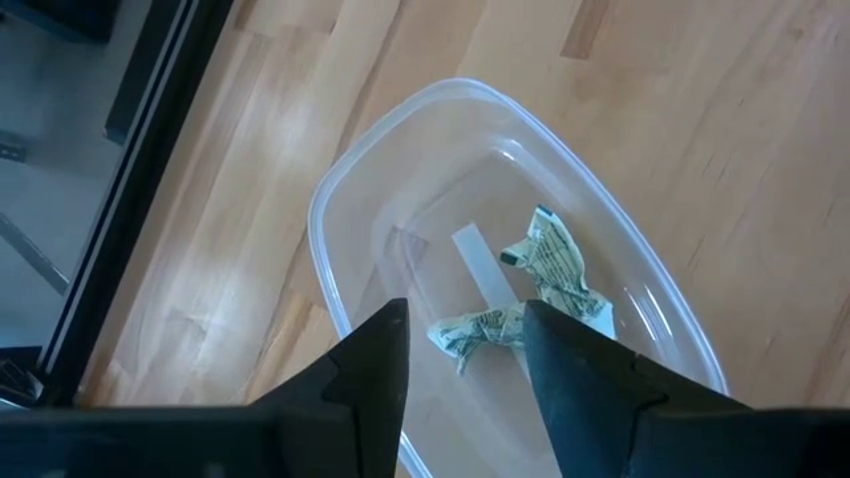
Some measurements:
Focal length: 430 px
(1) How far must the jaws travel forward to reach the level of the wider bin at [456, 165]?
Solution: The wider bin at [456, 165]: 0.095 meters.
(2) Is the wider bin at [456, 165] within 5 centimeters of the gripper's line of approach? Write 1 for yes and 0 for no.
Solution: 1
